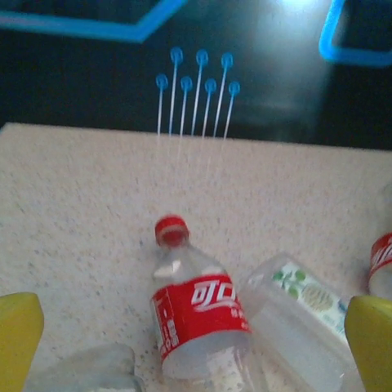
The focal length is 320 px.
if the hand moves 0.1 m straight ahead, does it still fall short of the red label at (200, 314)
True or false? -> false
